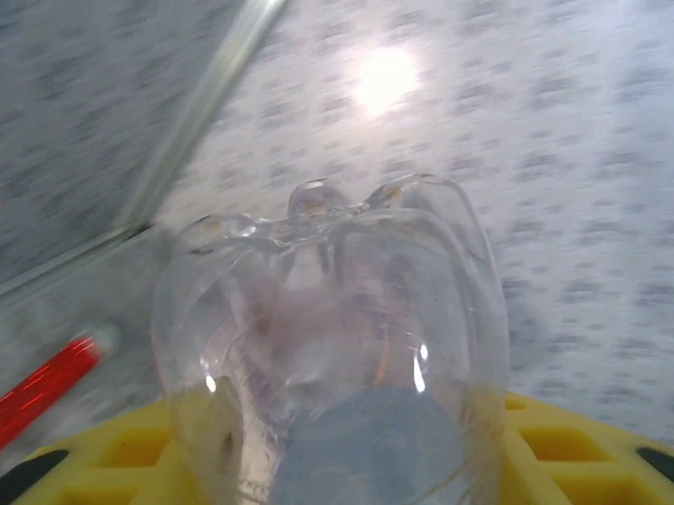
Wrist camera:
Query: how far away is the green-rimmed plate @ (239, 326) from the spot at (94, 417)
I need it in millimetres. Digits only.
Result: No green-rimmed plate in this image
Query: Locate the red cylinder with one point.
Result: (47, 384)
